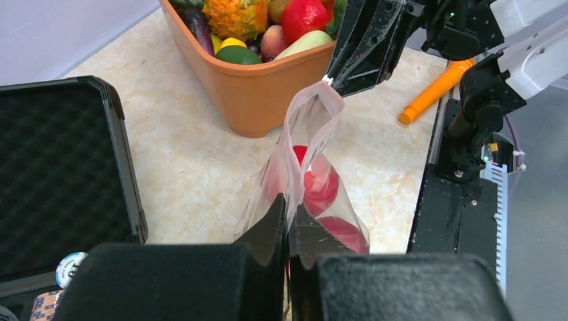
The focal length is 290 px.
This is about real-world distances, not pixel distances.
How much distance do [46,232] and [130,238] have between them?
0.091 metres

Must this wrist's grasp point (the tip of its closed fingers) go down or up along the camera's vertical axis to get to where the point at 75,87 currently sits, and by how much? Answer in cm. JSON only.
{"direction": "up", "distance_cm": 10.0}

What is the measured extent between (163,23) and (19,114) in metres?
0.471

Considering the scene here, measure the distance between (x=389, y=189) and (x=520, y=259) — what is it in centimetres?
20.2

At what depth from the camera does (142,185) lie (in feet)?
1.466

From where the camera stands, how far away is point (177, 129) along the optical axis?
0.513 meters

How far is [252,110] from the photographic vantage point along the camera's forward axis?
1.433 ft

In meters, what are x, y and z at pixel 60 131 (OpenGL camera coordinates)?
(-0.261, 0.034, -0.328)

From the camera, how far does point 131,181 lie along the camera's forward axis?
1.140 feet

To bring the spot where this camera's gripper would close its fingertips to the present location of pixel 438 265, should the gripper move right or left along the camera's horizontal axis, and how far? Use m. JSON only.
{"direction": "right", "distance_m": 0.017}

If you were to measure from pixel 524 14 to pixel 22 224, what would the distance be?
2.017ft

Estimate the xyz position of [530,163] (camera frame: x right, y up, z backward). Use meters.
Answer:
(0.429, -0.005, -0.508)

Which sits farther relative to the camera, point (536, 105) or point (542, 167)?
point (536, 105)

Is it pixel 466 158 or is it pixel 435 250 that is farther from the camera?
pixel 466 158

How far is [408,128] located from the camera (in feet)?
1.786

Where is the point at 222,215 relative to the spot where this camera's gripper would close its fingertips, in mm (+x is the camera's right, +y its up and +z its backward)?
(-98, -61, -279)

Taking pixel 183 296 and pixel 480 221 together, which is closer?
pixel 183 296

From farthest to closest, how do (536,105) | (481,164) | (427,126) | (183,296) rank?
(536,105) → (427,126) → (481,164) → (183,296)

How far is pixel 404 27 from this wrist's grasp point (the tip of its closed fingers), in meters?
0.249

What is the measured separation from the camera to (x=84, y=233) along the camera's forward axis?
0.338 metres

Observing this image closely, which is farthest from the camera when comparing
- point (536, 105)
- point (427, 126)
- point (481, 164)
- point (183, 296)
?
point (536, 105)

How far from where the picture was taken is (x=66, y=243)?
33.4cm

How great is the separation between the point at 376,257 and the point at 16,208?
1.425 ft

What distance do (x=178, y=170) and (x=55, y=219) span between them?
0.171 meters

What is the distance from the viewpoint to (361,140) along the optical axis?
0.523m

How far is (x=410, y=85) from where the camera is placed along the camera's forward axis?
0.614m

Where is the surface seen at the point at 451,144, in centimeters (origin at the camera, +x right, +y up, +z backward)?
(28.8, 2.8, -50.9)
